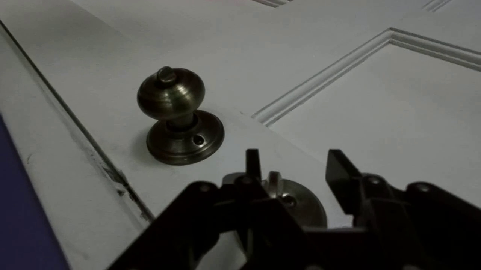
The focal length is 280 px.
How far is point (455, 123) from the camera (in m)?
0.281
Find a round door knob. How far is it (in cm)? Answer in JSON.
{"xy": [186, 134], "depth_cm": 23.1}
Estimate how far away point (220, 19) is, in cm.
46.1
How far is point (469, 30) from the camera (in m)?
0.382
